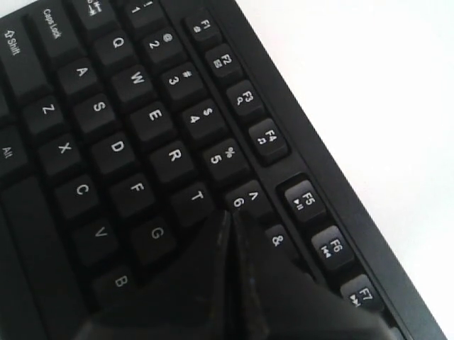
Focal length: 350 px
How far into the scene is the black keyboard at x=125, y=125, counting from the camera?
14.4 cm.
